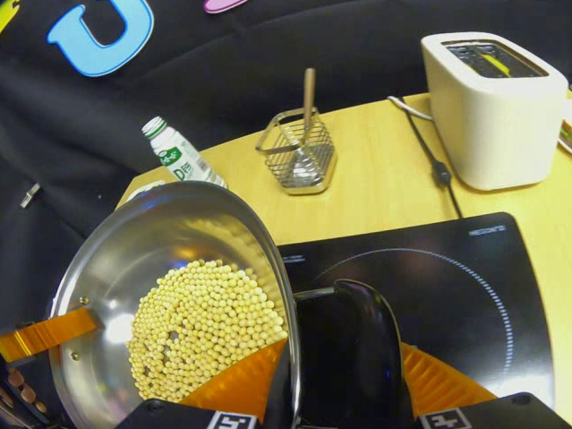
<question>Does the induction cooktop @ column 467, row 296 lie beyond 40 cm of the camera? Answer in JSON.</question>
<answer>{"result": false}</answer>
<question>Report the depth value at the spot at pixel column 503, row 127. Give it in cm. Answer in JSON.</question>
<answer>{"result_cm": 21.1}</answer>
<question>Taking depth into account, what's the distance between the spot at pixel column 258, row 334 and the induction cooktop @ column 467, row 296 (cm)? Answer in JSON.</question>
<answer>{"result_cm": 17.0}</answer>
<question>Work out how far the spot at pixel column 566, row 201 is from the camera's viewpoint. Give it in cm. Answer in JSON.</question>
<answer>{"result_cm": 22.2}</answer>
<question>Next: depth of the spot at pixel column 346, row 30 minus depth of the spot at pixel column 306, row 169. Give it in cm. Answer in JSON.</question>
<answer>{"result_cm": 9.4}</answer>
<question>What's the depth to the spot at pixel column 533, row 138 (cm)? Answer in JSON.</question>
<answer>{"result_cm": 20.6}</answer>
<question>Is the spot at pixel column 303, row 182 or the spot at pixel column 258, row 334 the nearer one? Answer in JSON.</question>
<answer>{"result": "spot at pixel column 258, row 334"}</answer>
